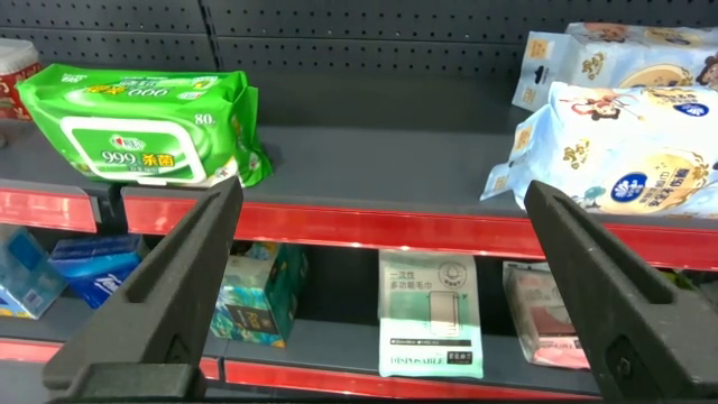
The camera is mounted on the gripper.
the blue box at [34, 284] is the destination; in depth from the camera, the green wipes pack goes farther
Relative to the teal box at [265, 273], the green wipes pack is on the left in the image.
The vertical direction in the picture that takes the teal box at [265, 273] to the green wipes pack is up.
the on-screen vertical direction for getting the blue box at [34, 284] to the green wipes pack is up
